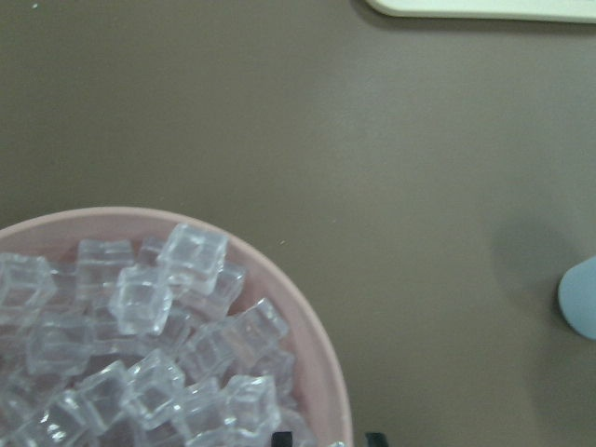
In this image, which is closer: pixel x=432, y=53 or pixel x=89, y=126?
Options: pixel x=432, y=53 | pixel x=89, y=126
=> pixel x=89, y=126
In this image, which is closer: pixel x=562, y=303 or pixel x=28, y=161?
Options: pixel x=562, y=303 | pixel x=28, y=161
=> pixel x=28, y=161
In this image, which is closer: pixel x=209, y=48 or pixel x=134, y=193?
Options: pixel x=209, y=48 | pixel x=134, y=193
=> pixel x=134, y=193
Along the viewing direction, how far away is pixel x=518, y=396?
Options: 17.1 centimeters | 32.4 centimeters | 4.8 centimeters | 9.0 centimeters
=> 32.4 centimeters
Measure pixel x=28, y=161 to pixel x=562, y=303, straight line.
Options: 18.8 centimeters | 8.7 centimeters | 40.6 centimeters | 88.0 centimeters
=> 40.6 centimeters
